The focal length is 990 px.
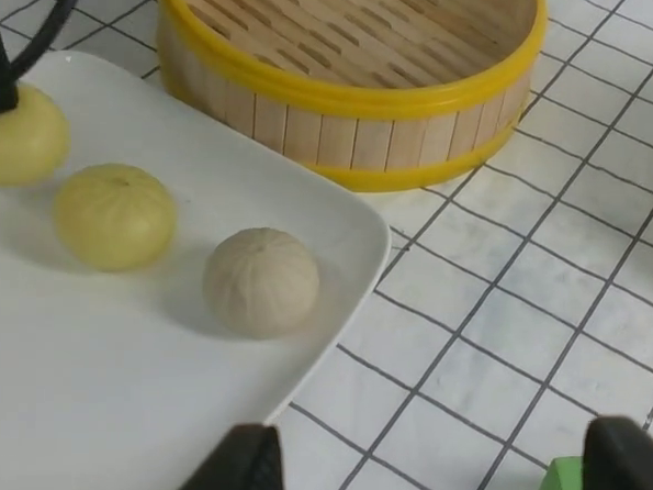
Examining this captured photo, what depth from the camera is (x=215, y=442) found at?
0.42 m

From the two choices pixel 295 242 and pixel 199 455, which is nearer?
pixel 199 455

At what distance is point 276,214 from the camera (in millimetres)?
508

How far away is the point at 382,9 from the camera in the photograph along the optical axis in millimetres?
608

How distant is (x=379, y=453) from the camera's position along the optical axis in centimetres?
42.7

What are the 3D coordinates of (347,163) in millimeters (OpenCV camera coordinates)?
(11, -43, 523)

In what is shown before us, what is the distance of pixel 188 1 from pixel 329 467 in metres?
0.29

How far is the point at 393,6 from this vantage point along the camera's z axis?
2.003 ft

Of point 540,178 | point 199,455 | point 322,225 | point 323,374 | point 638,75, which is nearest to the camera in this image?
point 199,455

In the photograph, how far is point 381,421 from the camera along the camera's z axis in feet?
1.44

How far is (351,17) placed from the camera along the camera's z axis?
600 millimetres

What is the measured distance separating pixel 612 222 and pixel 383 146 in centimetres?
13.4

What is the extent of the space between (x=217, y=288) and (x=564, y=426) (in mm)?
167

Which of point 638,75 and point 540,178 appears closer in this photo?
point 540,178

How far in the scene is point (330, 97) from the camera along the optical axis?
49.6 cm

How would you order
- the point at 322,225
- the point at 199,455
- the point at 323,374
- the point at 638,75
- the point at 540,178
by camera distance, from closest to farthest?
1. the point at 199,455
2. the point at 323,374
3. the point at 322,225
4. the point at 540,178
5. the point at 638,75

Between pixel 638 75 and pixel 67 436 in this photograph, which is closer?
pixel 67 436

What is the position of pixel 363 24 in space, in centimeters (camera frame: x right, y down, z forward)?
(2.2, -13.2, 59.6)

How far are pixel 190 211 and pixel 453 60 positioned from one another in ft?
0.59

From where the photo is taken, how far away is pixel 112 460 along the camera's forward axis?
1.359 feet

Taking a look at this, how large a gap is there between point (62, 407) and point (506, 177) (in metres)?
0.27

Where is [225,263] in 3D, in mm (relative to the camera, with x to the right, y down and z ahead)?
(-45, 8, 447)

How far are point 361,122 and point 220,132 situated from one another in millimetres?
78
